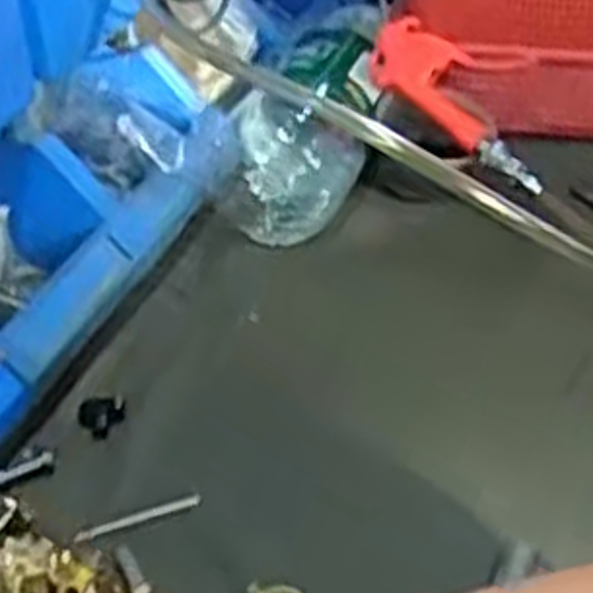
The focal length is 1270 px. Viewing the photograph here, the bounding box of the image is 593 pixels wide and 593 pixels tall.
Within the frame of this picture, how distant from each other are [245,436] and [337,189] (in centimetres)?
25.1

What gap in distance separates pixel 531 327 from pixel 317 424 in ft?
0.576

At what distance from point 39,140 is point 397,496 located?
13.53 inches

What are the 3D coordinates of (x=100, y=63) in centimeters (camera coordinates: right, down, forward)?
(-14.1, -17.0, 94.4)

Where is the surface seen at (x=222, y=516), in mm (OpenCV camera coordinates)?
(-39, 120, 705)

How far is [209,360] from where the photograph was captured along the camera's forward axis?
2.668ft

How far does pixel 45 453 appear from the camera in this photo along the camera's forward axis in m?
0.747

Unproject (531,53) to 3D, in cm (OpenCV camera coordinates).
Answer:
(18.2, -18.9, 97.1)

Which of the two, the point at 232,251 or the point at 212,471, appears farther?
the point at 232,251

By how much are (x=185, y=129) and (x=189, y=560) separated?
0.371 metres

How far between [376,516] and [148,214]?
300 millimetres

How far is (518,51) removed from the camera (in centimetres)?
96.8

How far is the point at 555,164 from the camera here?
963 mm

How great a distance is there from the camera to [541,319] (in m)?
0.837

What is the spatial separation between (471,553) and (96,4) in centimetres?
45.3

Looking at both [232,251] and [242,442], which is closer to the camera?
[242,442]

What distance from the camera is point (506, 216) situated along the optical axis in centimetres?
67.3

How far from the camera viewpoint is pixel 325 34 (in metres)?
1.019

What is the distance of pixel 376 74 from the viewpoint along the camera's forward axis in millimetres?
972

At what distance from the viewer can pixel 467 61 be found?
0.975m
